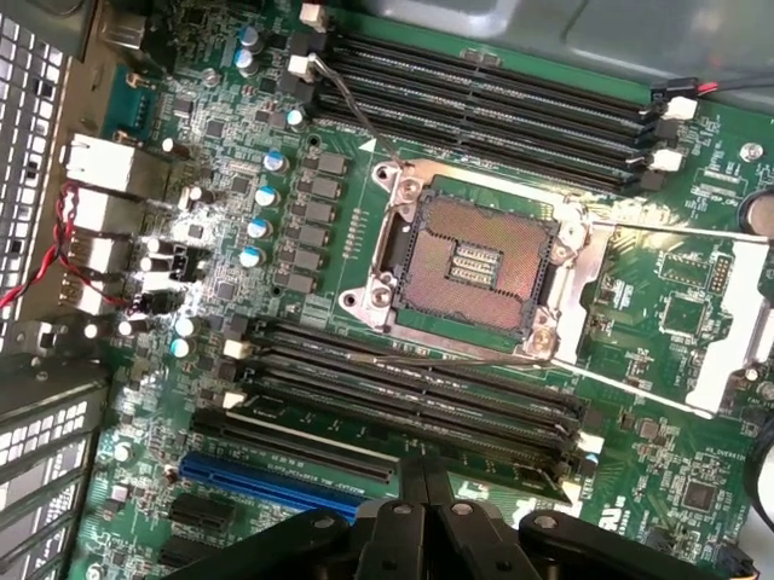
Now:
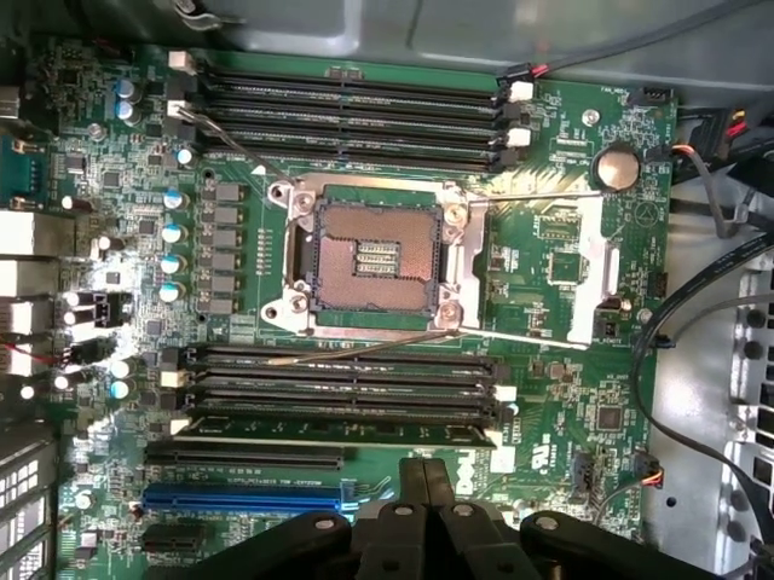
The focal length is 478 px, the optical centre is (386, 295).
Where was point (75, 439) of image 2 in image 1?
[126, 388]
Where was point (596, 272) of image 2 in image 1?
[740, 332]
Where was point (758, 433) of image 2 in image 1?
out of view
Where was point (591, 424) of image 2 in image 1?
[676, 498]
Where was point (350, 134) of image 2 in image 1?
[473, 125]
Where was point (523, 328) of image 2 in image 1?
[619, 373]
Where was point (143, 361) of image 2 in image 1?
[208, 324]
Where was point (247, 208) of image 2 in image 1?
[347, 184]
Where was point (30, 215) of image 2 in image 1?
[131, 151]
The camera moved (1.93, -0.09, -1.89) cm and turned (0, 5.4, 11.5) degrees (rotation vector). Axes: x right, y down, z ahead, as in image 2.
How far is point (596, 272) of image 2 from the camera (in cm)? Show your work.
Same point in image 1: (740, 332)
Lens distortion: small
Corrected for the turn = (740, 332) rotated by (0, -5.4, -11.5) degrees = (675, 267)
Disparity in x = 675 - 596 = 79 px
Pixels from centre = 675 - 386 = 289 px
Depth = (focal length * move right - pixels from centre * move ahead) / disparity = (478 * 1.93 - 289 * (-1.89)) / 79 = (922.54 - (-546.21)) / 79 = 1468.75 / 79 = 18.6 cm
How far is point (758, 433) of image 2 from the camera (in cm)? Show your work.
Same point in image 1: out of view, so can't triangulate
Depth: about 24.7 cm
